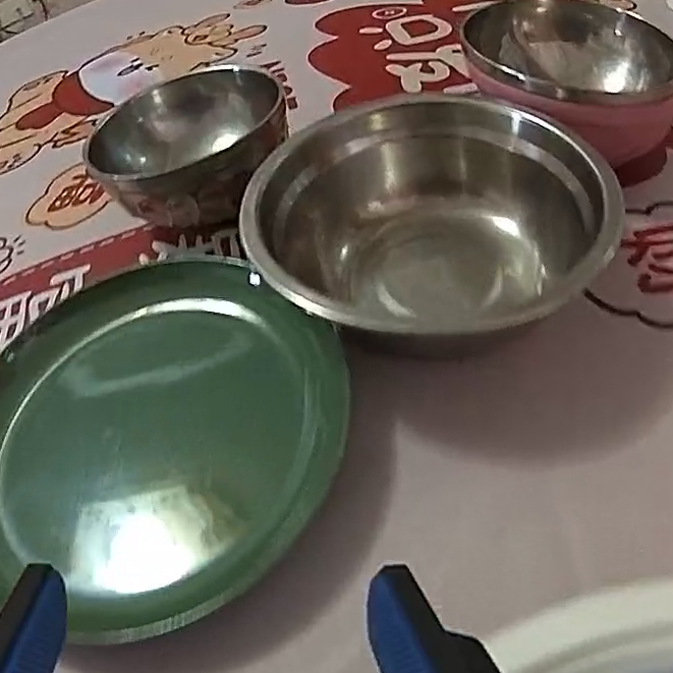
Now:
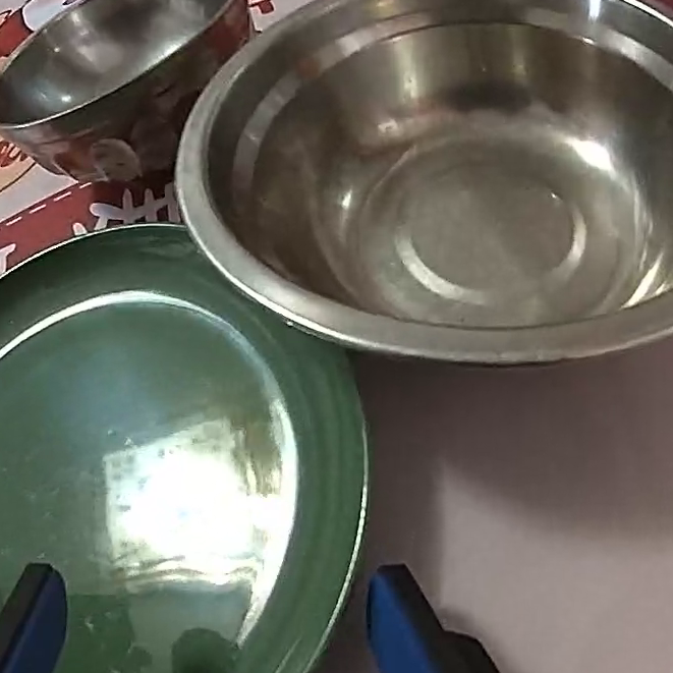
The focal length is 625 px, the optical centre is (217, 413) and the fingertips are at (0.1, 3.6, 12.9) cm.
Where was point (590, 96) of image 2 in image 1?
[510, 188]
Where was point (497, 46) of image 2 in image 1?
[451, 153]
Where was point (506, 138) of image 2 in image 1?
[452, 216]
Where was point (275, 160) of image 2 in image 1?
[302, 220]
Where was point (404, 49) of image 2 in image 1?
[388, 152]
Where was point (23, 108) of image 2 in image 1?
[114, 163]
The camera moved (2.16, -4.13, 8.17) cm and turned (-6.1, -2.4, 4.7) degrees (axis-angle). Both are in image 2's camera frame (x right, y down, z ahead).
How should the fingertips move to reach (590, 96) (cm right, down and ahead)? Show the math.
In image 1: (510, 188)
Lens distortion: too large to triangulate
Estimated depth ≈ 14.4 cm
Right of the camera ≈ 11.1 cm
Down from the camera ≈ -9.5 cm
From the fingertips = (right, down, depth) − fingertips = (11.1, -9.5, 14.4) − (0.1, 3.6, 12.9) = (11.0, -13.1, 1.5) cm
Would the fingertips close on that exact spot? no
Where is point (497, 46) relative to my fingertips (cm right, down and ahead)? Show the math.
In image 1: (451, 153)
Lens distortion: too large to triangulate
Estimated depth ≈ 15.6 cm
Right of the camera ≈ 8.8 cm
Down from the camera ≈ -11.5 cm
From the fingertips = (right, down, depth) − fingertips = (8.8, -11.5, 15.6) − (0.1, 3.6, 12.9) = (8.7, -15.1, 2.7) cm
Would the fingertips close on that exact spot? no
